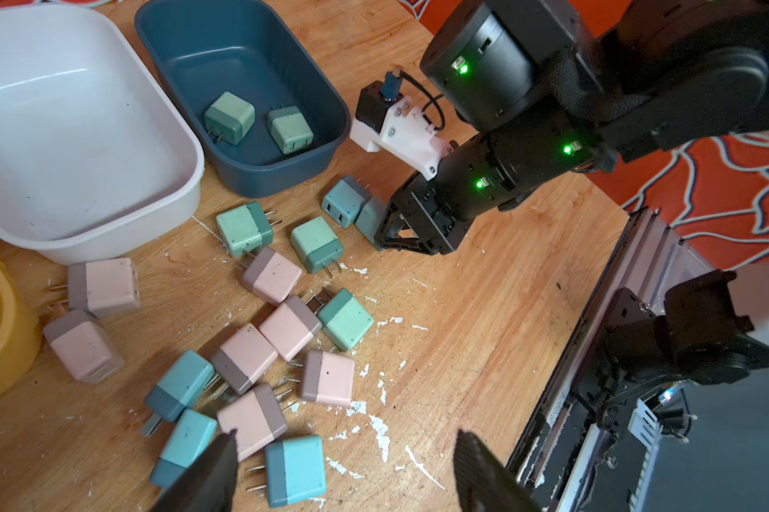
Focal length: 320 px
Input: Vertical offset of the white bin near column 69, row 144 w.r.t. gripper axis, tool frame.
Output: up: 45mm
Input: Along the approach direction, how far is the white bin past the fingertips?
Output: approx. 284mm
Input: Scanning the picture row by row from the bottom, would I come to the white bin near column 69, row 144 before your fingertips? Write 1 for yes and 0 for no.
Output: 0
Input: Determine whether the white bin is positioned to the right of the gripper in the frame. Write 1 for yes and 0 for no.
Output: 0
